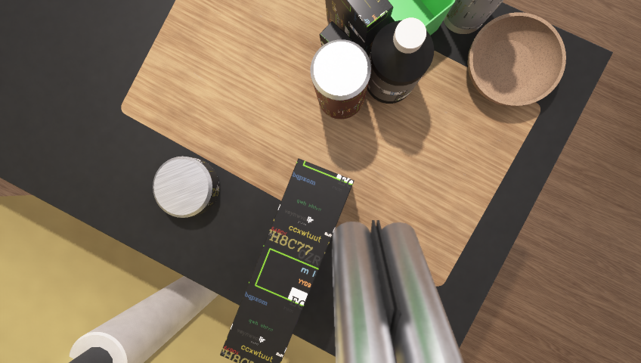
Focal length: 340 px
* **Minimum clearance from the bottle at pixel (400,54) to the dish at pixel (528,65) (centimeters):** 6.5
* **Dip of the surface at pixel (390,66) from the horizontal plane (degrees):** 55
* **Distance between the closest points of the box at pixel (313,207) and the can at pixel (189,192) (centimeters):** 10.8
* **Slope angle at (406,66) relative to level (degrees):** 55
